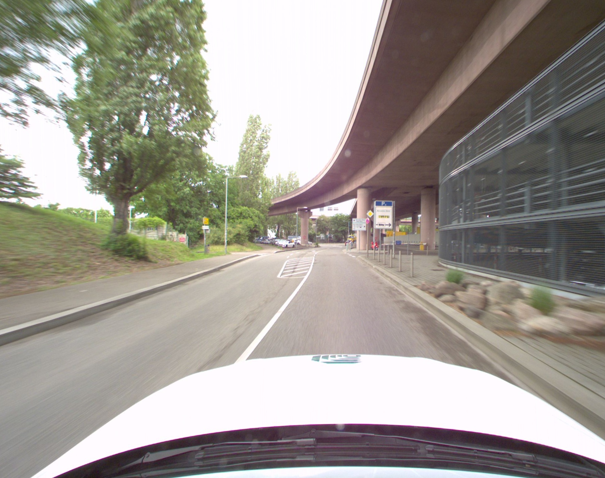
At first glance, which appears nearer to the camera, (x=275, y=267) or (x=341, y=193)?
(x=275, y=267)

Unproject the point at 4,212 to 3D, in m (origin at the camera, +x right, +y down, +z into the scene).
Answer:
(-13.44, -1.21, 15.35)

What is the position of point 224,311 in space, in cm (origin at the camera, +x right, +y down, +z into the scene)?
(-172, 160, 706)

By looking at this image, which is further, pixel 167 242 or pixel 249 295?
pixel 167 242

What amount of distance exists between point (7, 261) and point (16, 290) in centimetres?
282

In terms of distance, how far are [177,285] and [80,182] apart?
10485mm

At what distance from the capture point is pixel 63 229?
1712cm

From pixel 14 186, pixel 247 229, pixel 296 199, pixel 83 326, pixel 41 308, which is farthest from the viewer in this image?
pixel 296 199

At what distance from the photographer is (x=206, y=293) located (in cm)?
952

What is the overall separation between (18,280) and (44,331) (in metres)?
7.09

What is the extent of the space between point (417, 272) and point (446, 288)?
557 cm

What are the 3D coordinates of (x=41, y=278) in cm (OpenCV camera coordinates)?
(-913, 137, 1176)

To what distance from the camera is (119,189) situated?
1758 centimetres

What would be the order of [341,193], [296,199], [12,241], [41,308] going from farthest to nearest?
[296,199] > [341,193] > [12,241] > [41,308]

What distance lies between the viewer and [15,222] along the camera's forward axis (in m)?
14.9

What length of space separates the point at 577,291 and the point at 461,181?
7.96m

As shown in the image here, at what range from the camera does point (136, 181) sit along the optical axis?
17672mm

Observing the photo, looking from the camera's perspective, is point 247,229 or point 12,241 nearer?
point 12,241

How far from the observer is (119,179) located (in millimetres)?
17447

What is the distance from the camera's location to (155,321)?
626 cm

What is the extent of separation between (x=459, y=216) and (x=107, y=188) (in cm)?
1843

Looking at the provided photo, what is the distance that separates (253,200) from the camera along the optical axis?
54.5 metres

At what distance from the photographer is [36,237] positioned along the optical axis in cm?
1456
